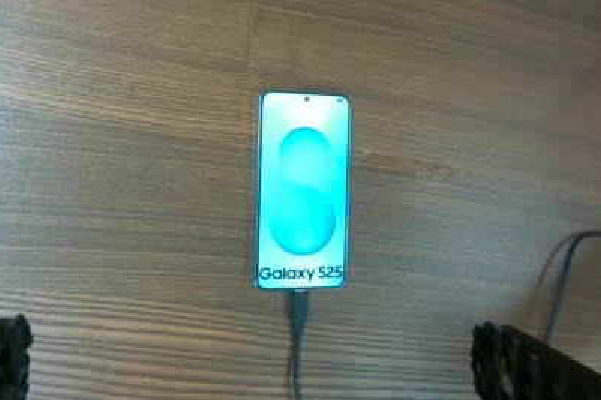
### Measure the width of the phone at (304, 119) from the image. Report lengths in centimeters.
about 7.0 centimeters

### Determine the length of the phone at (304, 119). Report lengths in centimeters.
about 14.4 centimeters

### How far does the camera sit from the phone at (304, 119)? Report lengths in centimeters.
about 35.7 centimeters

